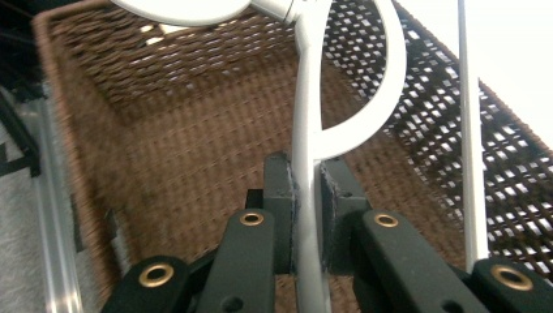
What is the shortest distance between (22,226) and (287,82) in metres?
1.18

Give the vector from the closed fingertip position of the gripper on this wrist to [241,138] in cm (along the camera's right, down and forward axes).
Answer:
(-4.7, -2.7, 19.2)

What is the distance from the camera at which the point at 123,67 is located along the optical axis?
28.0 centimetres

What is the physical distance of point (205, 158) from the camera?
0.29 metres

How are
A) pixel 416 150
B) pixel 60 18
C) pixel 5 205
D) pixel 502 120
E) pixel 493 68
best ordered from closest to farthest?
pixel 502 120 → pixel 60 18 → pixel 416 150 → pixel 493 68 → pixel 5 205

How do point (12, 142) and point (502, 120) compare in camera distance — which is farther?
point (12, 142)

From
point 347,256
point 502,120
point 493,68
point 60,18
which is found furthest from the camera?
point 493,68

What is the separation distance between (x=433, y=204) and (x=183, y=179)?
9.95 inches

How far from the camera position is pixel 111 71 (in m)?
0.28

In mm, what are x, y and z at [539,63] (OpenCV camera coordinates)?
(351, -125, 376)

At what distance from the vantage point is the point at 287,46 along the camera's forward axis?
0.36 meters

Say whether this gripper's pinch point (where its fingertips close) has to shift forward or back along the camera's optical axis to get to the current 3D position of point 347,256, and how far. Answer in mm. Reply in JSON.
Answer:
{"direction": "back", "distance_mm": 33}

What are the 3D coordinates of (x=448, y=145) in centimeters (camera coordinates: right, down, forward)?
(15.3, -1.0, 25.2)

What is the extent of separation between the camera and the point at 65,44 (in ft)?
0.78

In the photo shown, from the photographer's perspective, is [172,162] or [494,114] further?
[172,162]

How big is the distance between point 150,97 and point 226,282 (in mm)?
315

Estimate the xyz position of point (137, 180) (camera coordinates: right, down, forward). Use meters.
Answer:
(-0.137, 0.024, 0.278)

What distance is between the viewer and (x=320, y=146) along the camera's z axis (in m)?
0.10

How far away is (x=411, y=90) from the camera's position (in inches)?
10.33

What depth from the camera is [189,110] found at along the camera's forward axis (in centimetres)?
31.7

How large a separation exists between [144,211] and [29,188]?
1131 millimetres

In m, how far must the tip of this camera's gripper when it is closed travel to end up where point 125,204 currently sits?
0.17

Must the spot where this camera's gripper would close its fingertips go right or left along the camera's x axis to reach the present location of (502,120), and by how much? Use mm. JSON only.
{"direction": "right", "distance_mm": 148}

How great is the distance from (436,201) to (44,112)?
146.1 cm

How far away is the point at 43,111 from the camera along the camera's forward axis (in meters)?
1.18

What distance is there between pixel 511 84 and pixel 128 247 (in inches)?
18.22

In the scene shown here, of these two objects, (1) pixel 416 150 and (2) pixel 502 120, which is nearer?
(2) pixel 502 120
